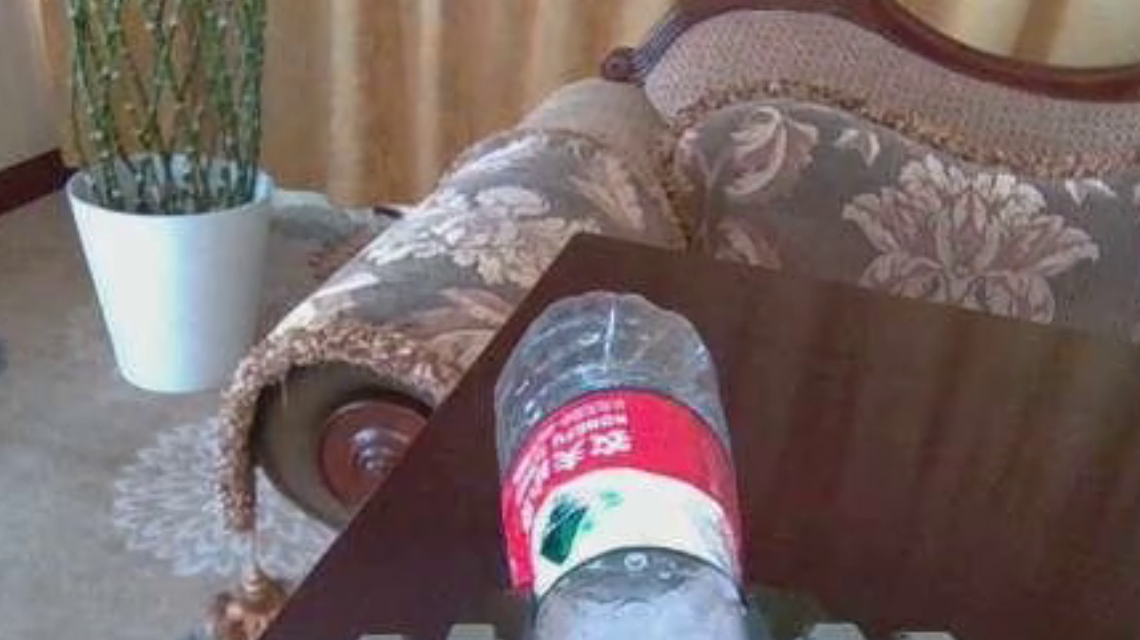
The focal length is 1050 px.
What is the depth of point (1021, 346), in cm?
44.6
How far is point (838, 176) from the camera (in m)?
1.329
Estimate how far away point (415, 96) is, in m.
2.264
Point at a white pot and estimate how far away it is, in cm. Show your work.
Position in the image: (176, 277)
Endpoints: (94, 282), (261, 282)
Apparent size = 261 - 94 = 167 px
True size ≈ 27.1 cm
Distance from the camera = focal length · true size / apparent size = 1050 · 27.1 / 167 = 170.4 cm
